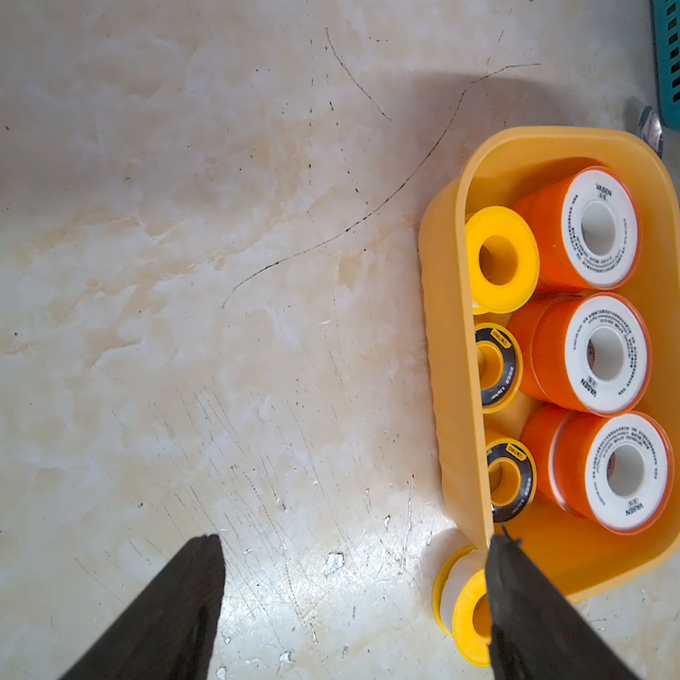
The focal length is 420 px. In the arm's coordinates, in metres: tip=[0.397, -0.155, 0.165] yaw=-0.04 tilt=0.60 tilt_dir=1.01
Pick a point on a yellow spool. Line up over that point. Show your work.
Yellow spool: at (502, 248)
Where the gripper would land: (259, 437)
Error right in the image ≈ 0.136 m
Error up in the image ≈ 0.102 m
Image right, in the arm's axes = (cos(yaw), sin(yaw)) = (cos(-0.04), sin(-0.04)) = (0.999, -0.040)
Image up, in the arm's axes = (-sin(yaw), cos(yaw)) = (0.040, 0.999)
Move = error right × image right + error up × image up = 0.136 × (0.999, -0.040) + 0.102 × (0.040, 0.999) = (0.140, 0.096) m
Goal = tip + move = (0.397, -0.155) + (0.140, 0.096) = (0.537, -0.059) m
Distance to move = √(0.140² + 0.096²) = 0.170 m
Lined up before moving (within 0.02 m)? 0.170 ≥ 0.02, so no
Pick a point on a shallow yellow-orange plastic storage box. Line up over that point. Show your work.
Shallow yellow-orange plastic storage box: at (585, 557)
Where the gripper would land: (259, 437)
Error right in the image ≈ 0.193 m
Error up in the image ≈ -0.074 m
Image right, in the arm's axes = (cos(yaw), sin(yaw)) = (cos(-0.04), sin(-0.04)) = (0.999, -0.040)
Image up, in the arm's axes = (-sin(yaw), cos(yaw)) = (0.040, 0.999)
Move = error right × image right + error up × image up = 0.193 × (0.999, -0.040) + (-0.074) × (0.040, 0.999) = (0.190, -0.082) m
Goal = tip + move = (0.397, -0.155) + (0.190, -0.082) = (0.587, -0.237) m
Distance to move = √(0.190² + (-0.082)²) = 0.207 m
Lined up before moving (within 0.02 m)? 0.207 ≥ 0.02, so no
